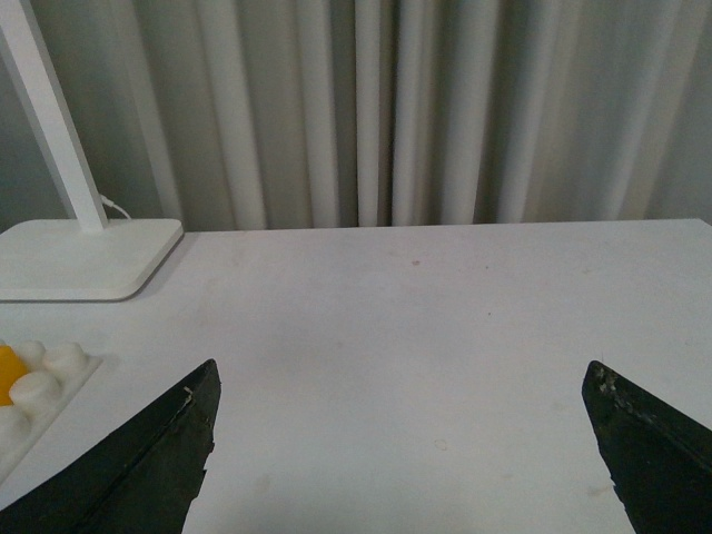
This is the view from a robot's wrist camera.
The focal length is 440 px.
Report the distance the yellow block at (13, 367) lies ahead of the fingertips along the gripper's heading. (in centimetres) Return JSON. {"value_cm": 15.2}
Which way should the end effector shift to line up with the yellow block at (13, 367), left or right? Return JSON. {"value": "left"}
